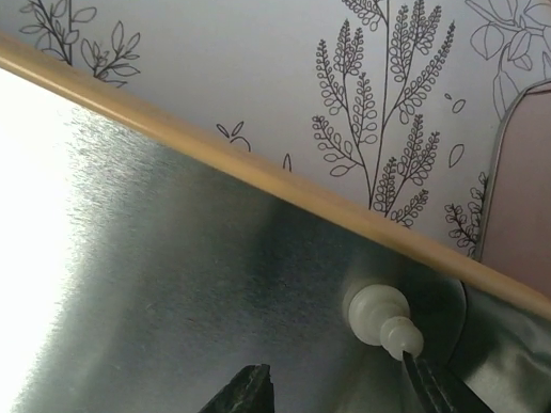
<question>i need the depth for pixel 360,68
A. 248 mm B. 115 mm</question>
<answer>B.</answer>
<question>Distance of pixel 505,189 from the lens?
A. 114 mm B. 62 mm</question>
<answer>A.</answer>
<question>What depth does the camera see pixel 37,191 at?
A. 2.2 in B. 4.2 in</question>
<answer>B.</answer>
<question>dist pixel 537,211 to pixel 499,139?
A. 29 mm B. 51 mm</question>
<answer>A.</answer>
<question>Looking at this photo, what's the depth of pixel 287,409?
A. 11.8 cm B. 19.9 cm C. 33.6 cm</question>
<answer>A.</answer>
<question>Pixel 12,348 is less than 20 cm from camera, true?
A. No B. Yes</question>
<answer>B.</answer>
